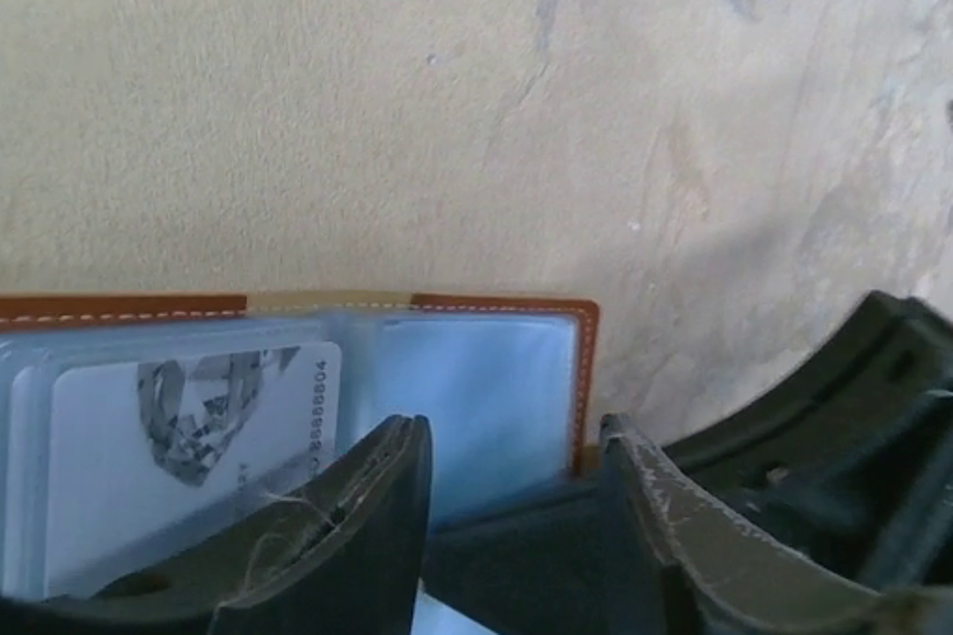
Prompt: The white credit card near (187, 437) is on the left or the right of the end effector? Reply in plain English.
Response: To grasp the white credit card near (187, 437), the jaws have to slide left.

